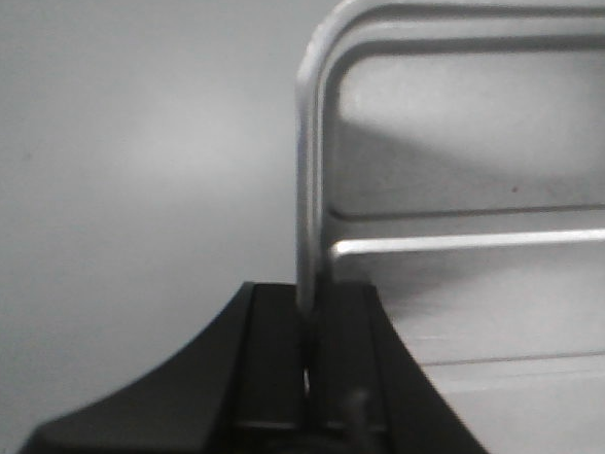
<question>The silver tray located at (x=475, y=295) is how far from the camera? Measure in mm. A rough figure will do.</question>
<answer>147 millimeters</answer>
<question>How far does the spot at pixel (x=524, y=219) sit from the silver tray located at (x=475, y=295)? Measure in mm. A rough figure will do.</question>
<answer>25 millimeters</answer>
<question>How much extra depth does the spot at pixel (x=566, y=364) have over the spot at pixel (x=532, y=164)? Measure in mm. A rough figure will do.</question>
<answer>25 millimeters</answer>
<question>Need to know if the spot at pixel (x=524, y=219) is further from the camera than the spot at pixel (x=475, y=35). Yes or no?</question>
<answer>Yes</answer>
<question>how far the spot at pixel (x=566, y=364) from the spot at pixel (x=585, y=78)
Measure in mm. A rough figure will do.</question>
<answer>89 millimeters</answer>
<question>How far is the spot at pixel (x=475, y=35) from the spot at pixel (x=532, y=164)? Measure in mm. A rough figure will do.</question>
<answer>40 millimeters</answer>
